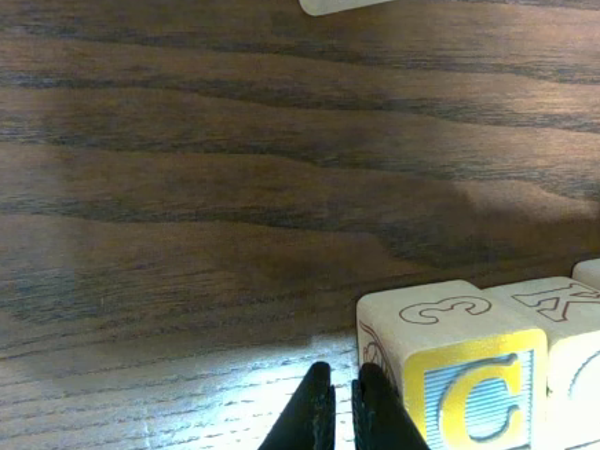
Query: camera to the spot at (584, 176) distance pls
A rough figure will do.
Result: 11 centimetres
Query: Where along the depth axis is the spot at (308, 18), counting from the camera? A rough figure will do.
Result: 9 centimetres
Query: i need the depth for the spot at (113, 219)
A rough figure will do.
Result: 10 centimetres
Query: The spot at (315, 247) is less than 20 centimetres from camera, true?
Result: Yes
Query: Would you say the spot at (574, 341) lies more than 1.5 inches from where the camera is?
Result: Yes
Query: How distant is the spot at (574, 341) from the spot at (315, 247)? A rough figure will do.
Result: 6 centimetres
